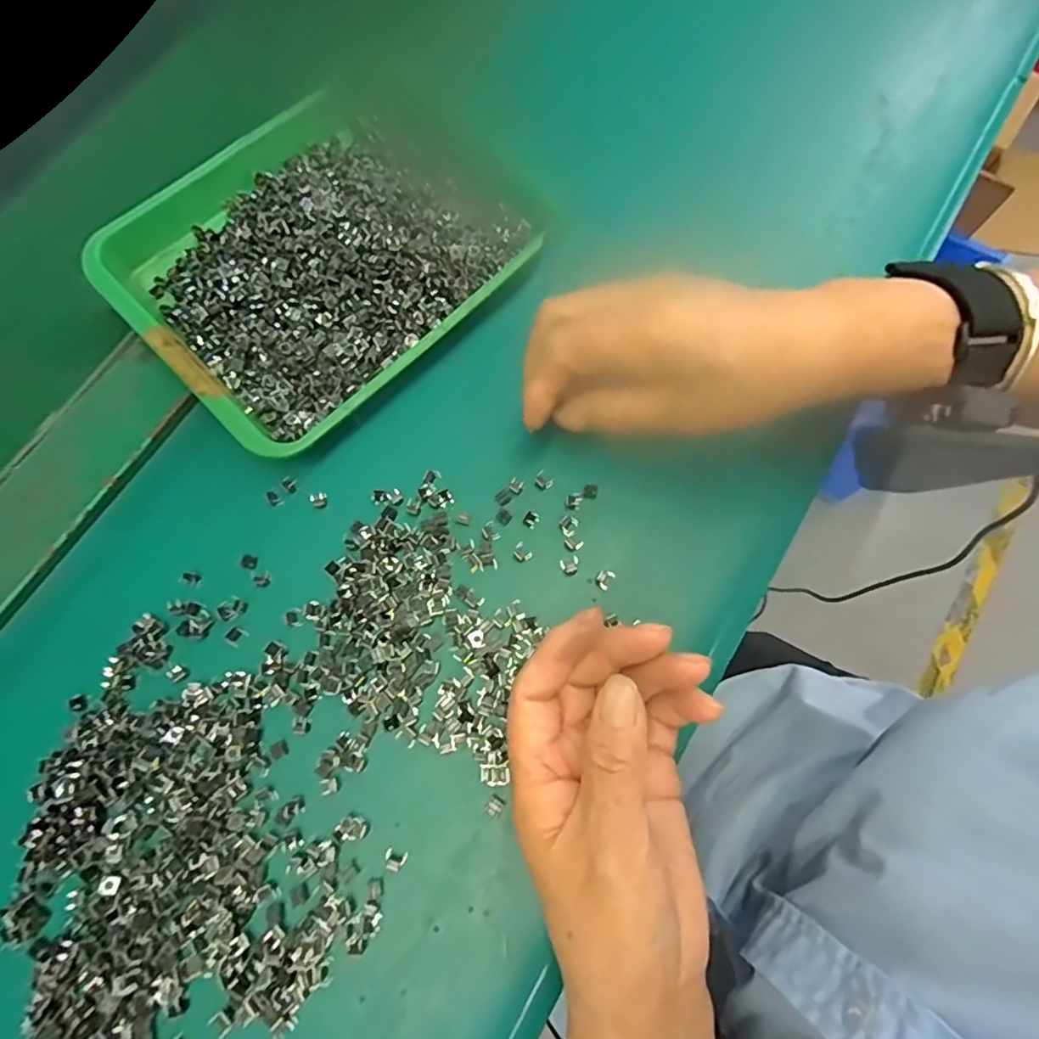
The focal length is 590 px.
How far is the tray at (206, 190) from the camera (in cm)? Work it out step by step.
Endpoints: (275, 459), (543, 233)
Real size ≈ 19.3 cm
Size in pixels = √((543 − 275)² + (459 − 233)²) = 351 px
Distance = focal length × real size / size in pixels = 590 × 19.3 / 351 = 32.4 cm
